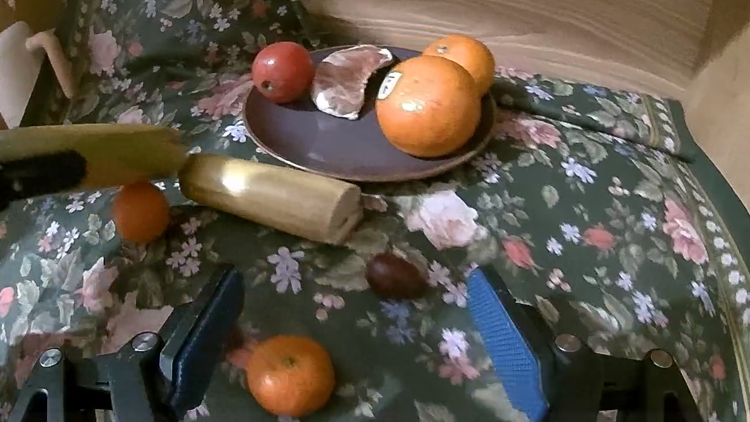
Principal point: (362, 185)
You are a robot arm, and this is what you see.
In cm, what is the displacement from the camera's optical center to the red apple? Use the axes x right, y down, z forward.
(-5.2, -8.2, 24.8)
